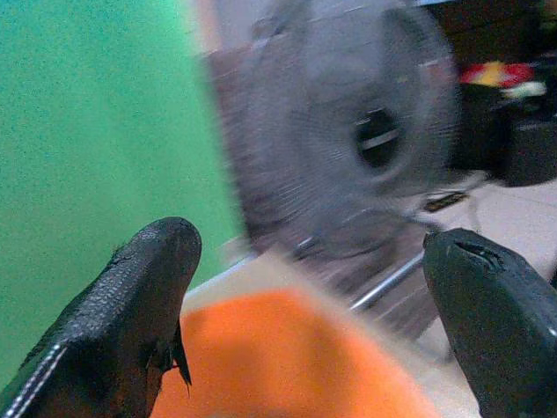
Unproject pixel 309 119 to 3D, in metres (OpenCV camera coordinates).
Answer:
(0.045, -0.132, 0.530)

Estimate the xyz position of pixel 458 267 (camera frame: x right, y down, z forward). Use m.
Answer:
(0.041, 0.013, 0.082)

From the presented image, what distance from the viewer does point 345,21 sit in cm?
51.9

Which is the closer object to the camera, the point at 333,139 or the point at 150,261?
the point at 150,261

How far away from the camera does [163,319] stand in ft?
0.249

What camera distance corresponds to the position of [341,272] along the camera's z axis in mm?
702

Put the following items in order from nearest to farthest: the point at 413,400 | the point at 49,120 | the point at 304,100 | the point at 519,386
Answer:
the point at 519,386
the point at 413,400
the point at 49,120
the point at 304,100

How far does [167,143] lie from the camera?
0.307 metres

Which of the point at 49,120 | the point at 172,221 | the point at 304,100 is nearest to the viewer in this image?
the point at 172,221

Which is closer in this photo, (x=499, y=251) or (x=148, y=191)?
(x=499, y=251)

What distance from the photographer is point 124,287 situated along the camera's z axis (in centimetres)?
6.5

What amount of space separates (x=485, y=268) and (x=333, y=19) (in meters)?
0.522

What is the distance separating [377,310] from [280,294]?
0.450 metres

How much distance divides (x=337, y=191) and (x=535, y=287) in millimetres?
522

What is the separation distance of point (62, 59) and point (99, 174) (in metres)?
0.087

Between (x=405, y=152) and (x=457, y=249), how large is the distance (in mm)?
560

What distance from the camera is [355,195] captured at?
60.2 centimetres

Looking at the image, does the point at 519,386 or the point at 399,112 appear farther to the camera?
the point at 399,112

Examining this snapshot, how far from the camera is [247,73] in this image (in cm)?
49.1

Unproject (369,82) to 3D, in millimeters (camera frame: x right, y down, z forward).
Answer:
(138, -194, 547)

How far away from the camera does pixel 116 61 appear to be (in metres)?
0.264

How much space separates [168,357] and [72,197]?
0.248m

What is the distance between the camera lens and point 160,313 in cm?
7.5
